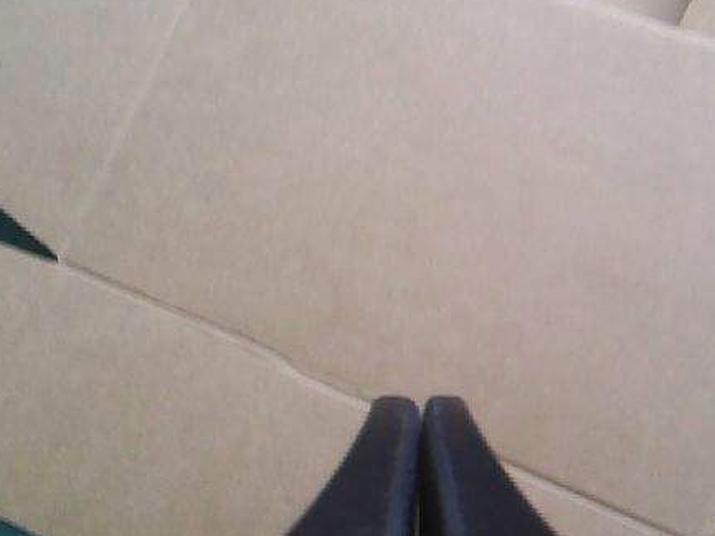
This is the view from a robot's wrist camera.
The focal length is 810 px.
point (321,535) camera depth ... 0.082 meters
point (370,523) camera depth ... 0.084 meters
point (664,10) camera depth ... 0.429 meters
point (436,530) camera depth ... 0.089 meters
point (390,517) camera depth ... 0.086 meters
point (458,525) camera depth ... 0.084 meters
